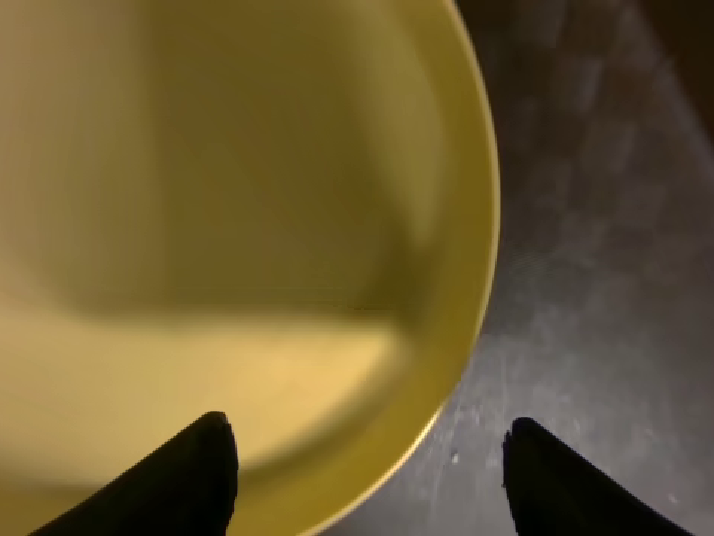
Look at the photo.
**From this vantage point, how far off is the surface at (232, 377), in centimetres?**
I'd say 13.6 cm.

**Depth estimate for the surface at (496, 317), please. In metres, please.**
Depth: 0.129 m.

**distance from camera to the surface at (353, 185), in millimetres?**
Maybe 124 mm.

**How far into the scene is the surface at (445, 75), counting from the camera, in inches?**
It's 4.2 in away.

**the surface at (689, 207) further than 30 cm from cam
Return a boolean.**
False

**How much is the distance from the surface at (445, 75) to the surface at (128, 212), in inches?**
About 3.4 in apart.

